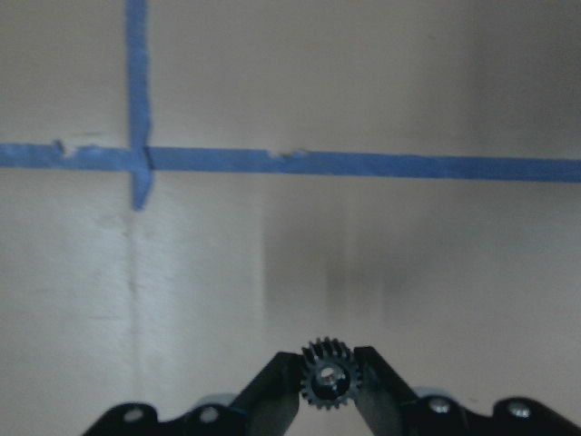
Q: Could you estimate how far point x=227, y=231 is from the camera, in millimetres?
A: 186 mm.
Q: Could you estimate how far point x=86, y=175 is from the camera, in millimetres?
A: 180 mm.
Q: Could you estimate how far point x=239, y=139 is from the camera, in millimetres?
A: 180 mm.
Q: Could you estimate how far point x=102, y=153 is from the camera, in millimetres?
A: 179 mm.
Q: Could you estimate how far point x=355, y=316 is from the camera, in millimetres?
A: 193 mm.
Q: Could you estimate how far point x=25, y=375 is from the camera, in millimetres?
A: 193 mm.
